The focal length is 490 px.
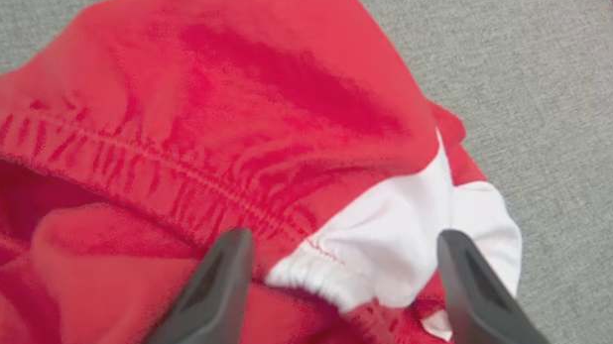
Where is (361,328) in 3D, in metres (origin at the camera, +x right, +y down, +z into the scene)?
(0.012, 0.034, 0.104)

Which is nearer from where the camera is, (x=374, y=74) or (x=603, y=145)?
(x=374, y=74)

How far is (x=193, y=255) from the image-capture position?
0.348 ft

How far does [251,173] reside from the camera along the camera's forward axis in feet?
0.37

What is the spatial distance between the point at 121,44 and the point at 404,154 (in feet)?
0.24

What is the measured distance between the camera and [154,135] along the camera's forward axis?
0.11 meters

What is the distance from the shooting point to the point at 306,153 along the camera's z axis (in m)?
0.12

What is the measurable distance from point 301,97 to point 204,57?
0.03 m

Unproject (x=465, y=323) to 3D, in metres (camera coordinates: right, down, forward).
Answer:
(0.028, 0.026, 0.081)

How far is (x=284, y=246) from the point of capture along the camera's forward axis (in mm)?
107

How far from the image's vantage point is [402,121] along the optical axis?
11.9 centimetres

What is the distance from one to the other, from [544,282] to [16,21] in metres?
0.22

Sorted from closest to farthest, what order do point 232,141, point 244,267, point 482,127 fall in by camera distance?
point 244,267 → point 232,141 → point 482,127

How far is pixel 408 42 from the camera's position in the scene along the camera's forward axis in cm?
21.1

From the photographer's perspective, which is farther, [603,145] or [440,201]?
[603,145]

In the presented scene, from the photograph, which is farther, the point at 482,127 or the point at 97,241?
the point at 482,127

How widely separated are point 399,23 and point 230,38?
0.11m

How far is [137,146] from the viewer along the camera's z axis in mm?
110

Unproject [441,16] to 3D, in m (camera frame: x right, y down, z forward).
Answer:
(0.062, -0.071, 0.221)

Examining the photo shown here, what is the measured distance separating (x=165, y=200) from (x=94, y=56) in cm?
4.0

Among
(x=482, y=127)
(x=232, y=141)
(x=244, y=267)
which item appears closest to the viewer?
(x=244, y=267)

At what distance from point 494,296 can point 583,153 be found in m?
0.17

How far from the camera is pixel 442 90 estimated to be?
206mm
